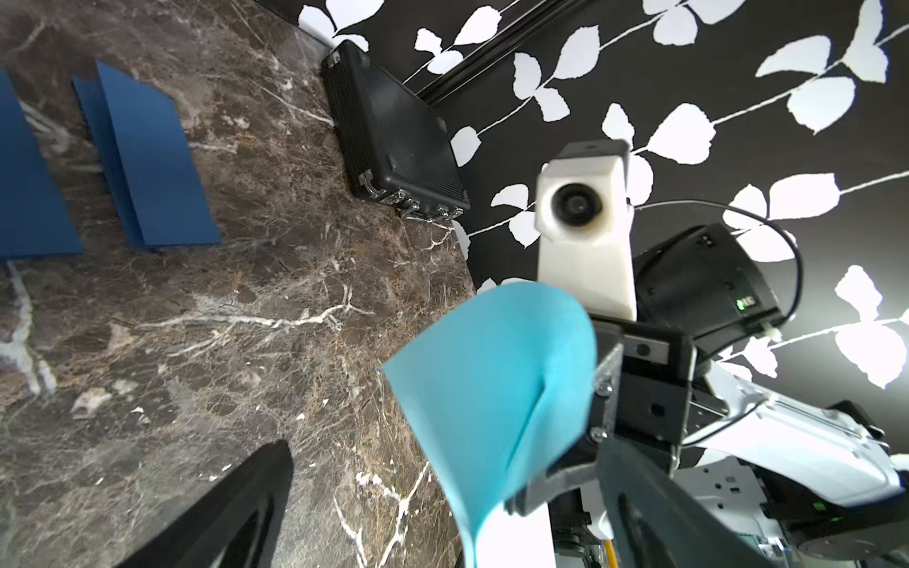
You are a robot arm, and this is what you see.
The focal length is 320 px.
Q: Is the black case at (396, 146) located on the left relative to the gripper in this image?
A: Yes
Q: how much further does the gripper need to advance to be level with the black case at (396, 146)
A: Around 42.5 cm to go.
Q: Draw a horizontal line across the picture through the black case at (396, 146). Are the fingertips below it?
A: Yes.
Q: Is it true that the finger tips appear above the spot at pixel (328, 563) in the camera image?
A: Yes.
